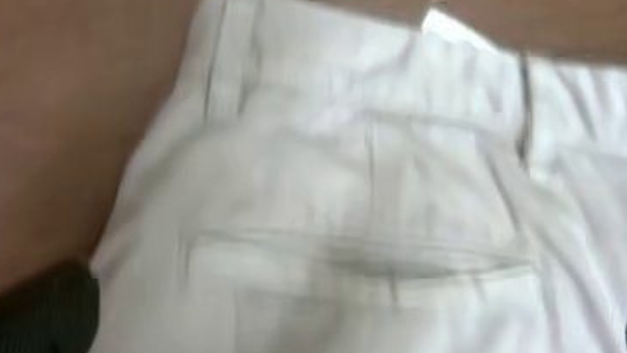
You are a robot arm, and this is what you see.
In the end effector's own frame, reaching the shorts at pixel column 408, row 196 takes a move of 19 millimetres right, 76 millimetres down and 129 millimetres forward.
